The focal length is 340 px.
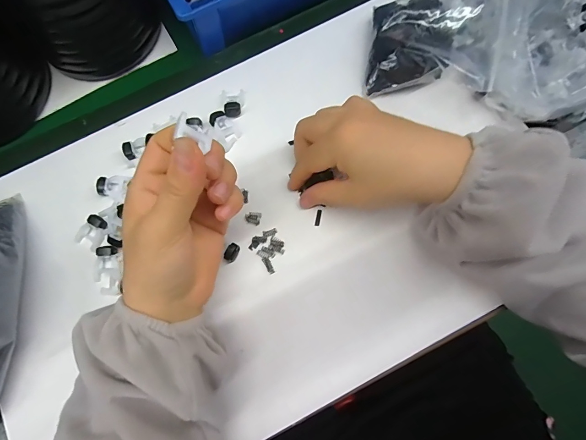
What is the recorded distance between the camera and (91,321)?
0.656ft

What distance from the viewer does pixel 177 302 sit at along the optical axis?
20.2cm

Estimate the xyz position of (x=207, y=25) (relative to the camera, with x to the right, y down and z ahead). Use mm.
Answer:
(-82, -185, 312)

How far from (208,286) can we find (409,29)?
0.285 metres

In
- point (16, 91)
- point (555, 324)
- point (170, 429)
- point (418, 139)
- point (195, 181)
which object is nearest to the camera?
point (195, 181)

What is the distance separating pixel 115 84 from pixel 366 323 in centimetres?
35.2

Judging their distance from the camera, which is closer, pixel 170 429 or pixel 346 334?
pixel 170 429

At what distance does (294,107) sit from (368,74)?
7.4 centimetres

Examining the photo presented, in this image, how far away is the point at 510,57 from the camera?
0.295m

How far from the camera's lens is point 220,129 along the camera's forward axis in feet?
1.014

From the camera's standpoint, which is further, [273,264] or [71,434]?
[273,264]

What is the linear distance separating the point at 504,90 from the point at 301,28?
0.670 ft

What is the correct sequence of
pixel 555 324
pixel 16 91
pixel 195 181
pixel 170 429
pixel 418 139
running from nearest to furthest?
pixel 195 181, pixel 170 429, pixel 418 139, pixel 555 324, pixel 16 91

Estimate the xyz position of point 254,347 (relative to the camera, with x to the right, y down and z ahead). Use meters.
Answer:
(-0.033, 0.104, 0.271)

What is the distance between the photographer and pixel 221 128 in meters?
0.313

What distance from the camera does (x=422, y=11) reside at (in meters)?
0.312

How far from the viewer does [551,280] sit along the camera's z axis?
0.782 ft

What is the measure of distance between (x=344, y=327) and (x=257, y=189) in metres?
0.140

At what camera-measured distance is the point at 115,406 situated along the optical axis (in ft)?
0.572

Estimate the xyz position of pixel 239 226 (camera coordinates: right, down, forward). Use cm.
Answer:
(-4.9, 0.6, 29.3)

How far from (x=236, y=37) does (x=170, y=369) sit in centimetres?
32.4

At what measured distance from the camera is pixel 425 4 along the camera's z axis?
320 mm

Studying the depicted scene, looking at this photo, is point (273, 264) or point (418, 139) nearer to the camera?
point (418, 139)
